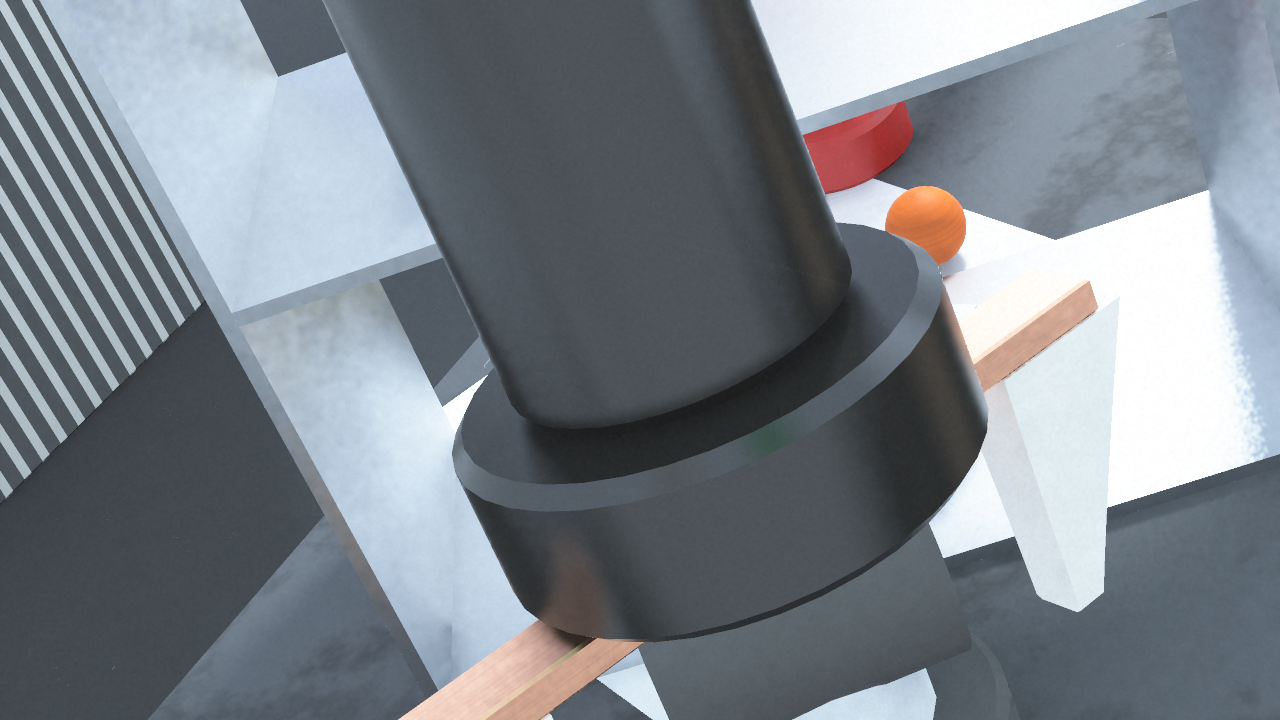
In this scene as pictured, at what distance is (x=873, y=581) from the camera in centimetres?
75.1

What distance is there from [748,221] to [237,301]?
609mm

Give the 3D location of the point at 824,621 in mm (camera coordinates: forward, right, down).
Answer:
(754, 65, 92)

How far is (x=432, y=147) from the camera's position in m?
0.272

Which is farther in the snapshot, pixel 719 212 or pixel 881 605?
pixel 881 605

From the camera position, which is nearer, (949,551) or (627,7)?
(627,7)

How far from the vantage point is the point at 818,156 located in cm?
122.1

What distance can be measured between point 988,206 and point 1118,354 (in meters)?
0.180

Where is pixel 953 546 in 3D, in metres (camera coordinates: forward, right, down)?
(0.945, 0.138, 0.082)

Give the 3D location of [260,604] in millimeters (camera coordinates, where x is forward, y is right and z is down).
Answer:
(1105, -195, 126)

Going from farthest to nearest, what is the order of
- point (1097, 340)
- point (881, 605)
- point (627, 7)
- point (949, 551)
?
point (949, 551), point (881, 605), point (1097, 340), point (627, 7)

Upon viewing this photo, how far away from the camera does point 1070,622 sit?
35.16 inches

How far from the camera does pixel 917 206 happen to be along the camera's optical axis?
1116 millimetres

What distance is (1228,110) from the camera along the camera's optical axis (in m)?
0.957

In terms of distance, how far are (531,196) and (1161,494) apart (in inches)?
27.82

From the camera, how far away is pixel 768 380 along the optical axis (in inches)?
11.20

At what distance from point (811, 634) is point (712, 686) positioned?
0.039m

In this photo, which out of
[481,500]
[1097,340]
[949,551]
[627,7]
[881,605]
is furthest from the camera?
[949,551]

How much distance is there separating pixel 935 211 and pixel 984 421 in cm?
82.6

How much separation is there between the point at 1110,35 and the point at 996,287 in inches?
10.18

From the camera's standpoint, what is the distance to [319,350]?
955 millimetres

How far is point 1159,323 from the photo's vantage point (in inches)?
40.28
